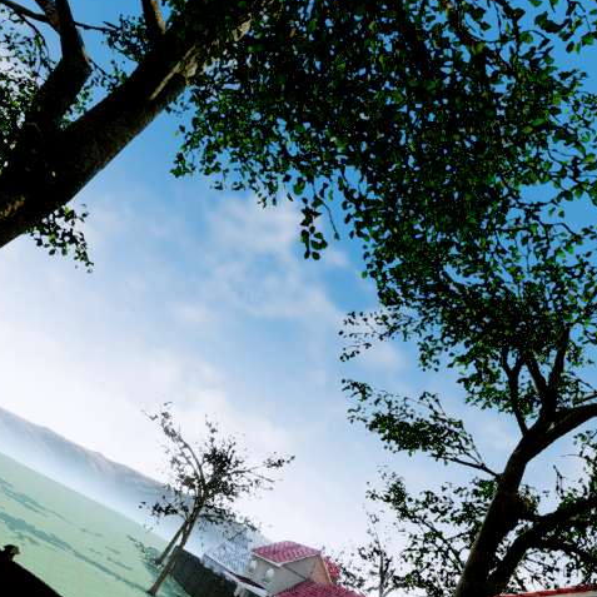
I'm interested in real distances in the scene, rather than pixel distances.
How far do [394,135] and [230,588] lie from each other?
5990 centimetres

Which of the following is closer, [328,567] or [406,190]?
[406,190]

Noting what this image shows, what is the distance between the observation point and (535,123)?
4.44 m

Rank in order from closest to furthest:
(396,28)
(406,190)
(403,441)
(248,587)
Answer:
1. (396,28)
2. (406,190)
3. (403,441)
4. (248,587)

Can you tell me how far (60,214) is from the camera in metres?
6.23

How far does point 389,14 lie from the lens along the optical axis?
3.54 metres

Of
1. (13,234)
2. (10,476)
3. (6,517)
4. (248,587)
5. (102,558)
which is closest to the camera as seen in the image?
(13,234)

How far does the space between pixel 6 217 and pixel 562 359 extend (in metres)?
14.4

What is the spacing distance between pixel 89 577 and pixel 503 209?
98.6 feet

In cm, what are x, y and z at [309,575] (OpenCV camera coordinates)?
(138, 3198, 4417)

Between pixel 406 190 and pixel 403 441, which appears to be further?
pixel 403 441

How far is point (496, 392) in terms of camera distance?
52.5ft

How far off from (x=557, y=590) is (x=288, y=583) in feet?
135

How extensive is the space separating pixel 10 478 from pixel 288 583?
4032cm

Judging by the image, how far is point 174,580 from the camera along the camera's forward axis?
43.1 metres

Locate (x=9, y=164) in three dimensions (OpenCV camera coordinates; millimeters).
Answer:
(-3919, -1792, 5649)

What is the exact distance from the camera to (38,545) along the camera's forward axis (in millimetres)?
24831

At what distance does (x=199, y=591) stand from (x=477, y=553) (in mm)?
38583

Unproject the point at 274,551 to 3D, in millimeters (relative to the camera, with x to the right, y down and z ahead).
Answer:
(-2826, 31212, 47403)

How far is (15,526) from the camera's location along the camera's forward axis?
2656 centimetres

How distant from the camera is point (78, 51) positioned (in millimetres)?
7035

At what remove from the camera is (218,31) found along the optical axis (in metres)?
4.54

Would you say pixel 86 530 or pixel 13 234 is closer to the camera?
pixel 13 234
